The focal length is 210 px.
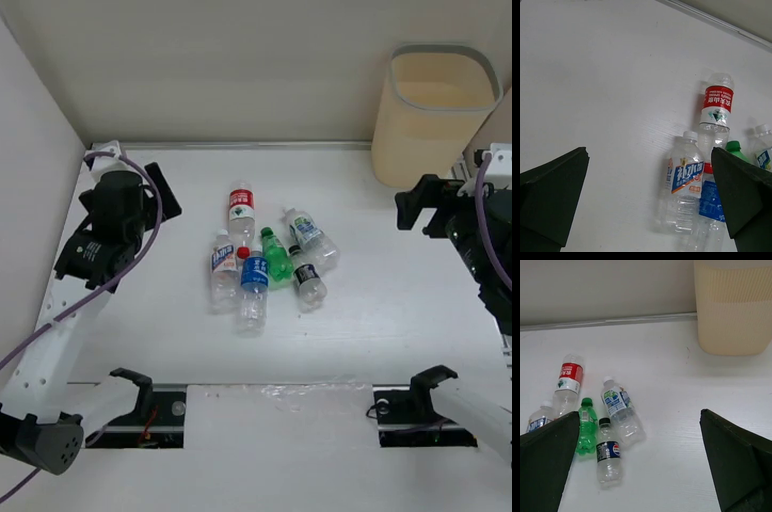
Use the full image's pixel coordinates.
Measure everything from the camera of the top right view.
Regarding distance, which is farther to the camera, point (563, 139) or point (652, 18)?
point (652, 18)

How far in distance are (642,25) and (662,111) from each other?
22.2 cm

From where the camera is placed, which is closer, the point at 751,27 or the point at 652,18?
the point at 652,18

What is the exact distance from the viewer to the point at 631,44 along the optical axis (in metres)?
0.491

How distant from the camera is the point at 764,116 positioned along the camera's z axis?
20.43 inches

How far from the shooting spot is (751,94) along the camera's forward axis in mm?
526

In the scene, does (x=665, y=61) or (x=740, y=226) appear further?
(x=665, y=61)

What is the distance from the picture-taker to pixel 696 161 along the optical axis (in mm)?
391

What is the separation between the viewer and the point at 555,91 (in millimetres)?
434

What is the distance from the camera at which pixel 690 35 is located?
529 millimetres

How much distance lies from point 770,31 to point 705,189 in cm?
49.5

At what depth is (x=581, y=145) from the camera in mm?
420

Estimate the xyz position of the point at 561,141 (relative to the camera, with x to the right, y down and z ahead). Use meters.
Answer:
(-0.167, 0.032, 0.415)

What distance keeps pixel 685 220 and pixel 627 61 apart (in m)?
0.374

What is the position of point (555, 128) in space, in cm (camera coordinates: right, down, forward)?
(-18.0, 0.5, 41.8)

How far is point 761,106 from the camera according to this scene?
1.719 feet

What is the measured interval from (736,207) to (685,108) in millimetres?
391
